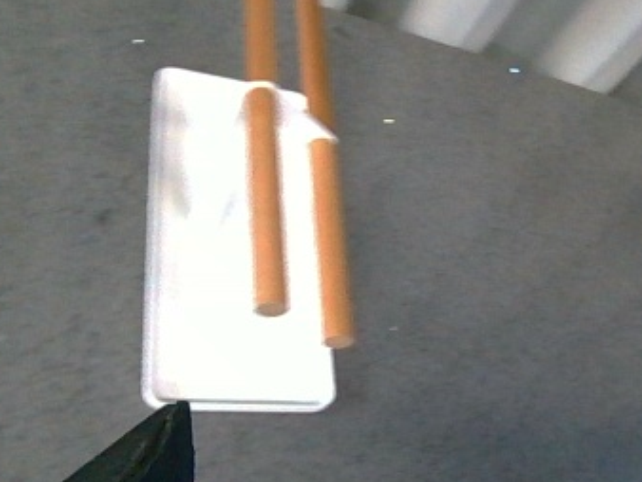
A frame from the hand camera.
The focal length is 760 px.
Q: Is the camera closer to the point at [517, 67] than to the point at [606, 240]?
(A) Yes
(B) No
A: B
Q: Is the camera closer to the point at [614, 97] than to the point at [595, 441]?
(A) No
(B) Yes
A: A
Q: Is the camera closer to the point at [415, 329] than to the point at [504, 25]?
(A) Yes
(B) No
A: A
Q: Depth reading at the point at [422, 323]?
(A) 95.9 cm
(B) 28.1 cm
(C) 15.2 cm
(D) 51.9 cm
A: D
